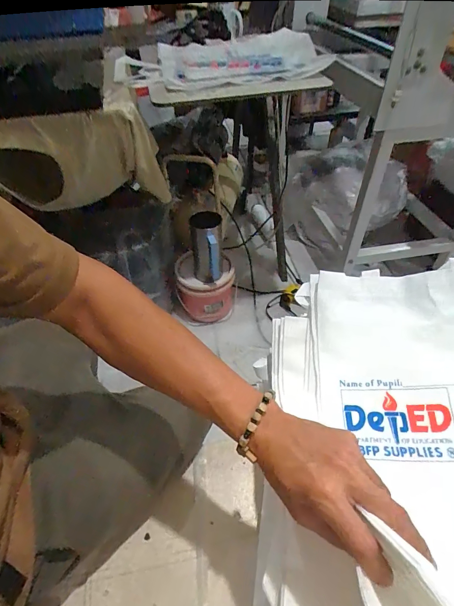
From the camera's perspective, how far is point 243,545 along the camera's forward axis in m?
0.497

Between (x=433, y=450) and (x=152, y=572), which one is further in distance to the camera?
(x=152, y=572)

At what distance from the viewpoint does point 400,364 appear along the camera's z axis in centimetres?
44.9

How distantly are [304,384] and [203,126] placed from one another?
56.29 inches

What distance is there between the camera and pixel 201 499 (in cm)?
53.8

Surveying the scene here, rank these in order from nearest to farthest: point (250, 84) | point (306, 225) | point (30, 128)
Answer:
point (30, 128), point (250, 84), point (306, 225)

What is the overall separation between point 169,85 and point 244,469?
2.566 ft

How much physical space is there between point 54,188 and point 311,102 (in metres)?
1.357

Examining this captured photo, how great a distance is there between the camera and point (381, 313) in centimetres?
47.7

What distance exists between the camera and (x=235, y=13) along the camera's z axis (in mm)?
1027

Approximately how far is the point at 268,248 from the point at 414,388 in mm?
1267

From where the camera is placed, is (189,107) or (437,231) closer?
(437,231)

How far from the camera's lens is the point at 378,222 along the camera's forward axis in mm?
1418

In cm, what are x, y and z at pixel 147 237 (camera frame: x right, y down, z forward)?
(-24.4, -20.1, 105.8)

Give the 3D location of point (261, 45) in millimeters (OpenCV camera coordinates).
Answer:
(79, -580, 777)

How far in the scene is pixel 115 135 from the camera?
0.736 meters

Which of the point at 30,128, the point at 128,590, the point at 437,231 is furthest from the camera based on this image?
the point at 437,231

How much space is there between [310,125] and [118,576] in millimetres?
2077

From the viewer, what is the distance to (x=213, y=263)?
110.7 centimetres

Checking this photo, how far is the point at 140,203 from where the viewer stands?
0.919 m

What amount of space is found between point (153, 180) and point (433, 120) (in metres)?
0.695

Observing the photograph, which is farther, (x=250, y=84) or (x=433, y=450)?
(x=250, y=84)

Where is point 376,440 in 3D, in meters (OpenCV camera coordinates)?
(0.181, 0.166, 0.417)
